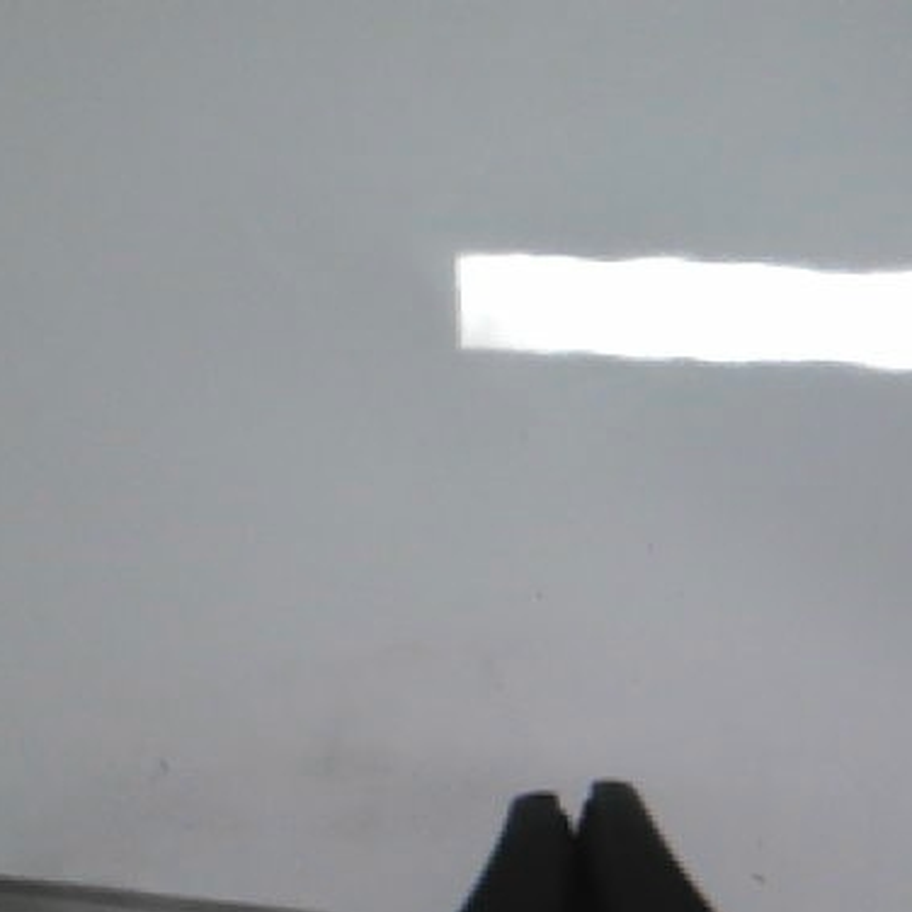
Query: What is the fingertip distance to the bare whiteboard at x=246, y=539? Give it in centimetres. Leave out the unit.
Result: 17.1
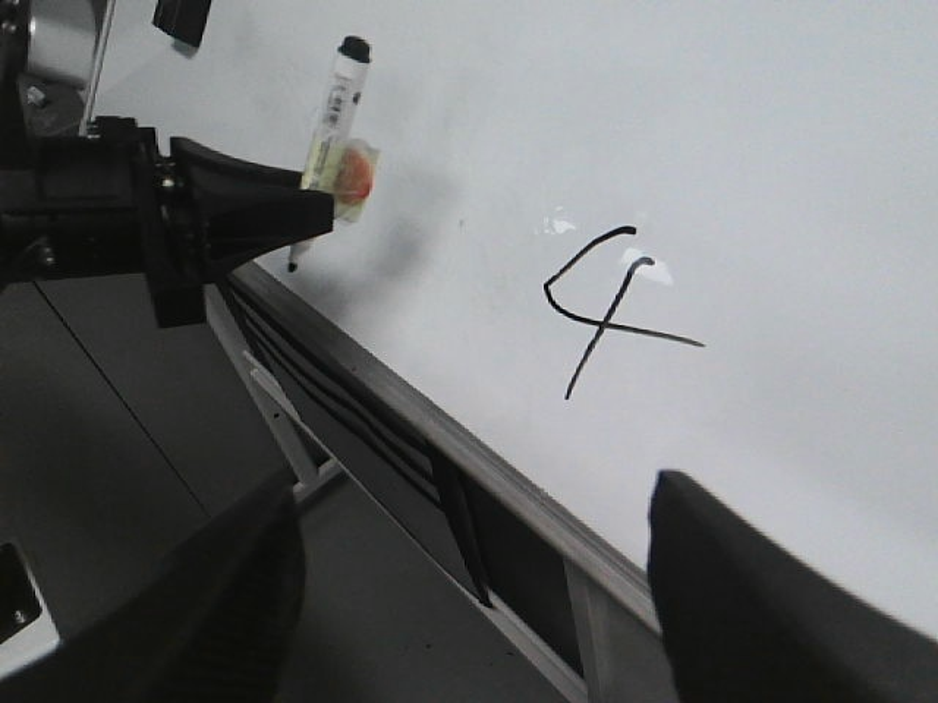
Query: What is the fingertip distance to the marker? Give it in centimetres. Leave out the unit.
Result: 27.9
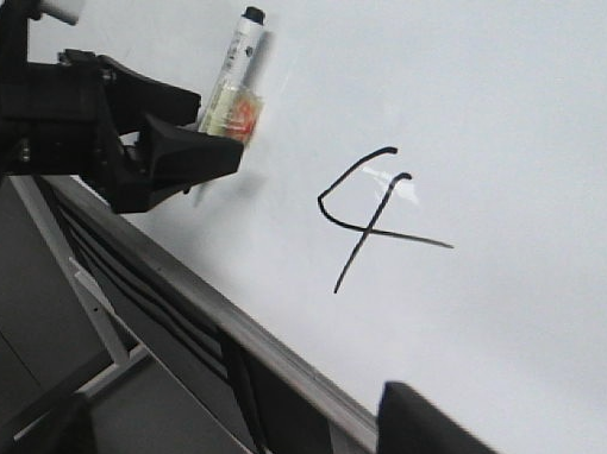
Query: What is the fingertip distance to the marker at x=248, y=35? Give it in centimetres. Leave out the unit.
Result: 31.0
